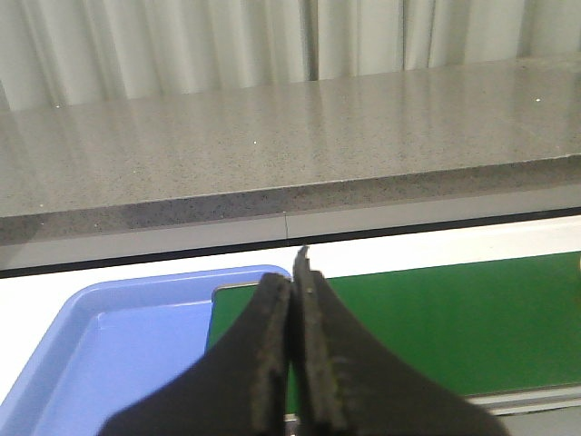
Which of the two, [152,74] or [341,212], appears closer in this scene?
[341,212]

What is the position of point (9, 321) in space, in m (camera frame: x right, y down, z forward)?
(-0.340, 0.149, 0.541)

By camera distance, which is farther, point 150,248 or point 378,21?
point 378,21

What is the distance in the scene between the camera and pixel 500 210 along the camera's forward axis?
63.5 cm

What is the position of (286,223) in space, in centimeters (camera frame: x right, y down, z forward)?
(-0.7, 3.7, 62.4)

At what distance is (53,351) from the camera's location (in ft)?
1.482

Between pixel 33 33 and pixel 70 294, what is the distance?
816 mm

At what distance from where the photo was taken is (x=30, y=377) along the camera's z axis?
414 mm

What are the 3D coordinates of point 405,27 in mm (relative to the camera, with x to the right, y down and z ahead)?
(289, -431, 1135)

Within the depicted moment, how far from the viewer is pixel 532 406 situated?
0.322m

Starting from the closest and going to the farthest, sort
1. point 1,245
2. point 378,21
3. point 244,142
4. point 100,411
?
point 100,411, point 1,245, point 244,142, point 378,21

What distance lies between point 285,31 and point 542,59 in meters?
0.626

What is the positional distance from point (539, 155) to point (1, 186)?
30.52 inches

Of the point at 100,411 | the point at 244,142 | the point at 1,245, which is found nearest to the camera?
the point at 100,411

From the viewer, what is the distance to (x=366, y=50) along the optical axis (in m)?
1.154

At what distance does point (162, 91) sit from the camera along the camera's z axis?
1.197 meters

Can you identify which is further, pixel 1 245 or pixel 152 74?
pixel 152 74

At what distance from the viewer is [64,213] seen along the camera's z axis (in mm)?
587

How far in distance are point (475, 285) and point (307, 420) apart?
14.72 inches

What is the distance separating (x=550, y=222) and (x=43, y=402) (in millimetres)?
647

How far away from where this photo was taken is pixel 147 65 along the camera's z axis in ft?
3.838

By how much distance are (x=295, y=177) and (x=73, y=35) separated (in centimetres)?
80.5

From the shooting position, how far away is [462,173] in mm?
596
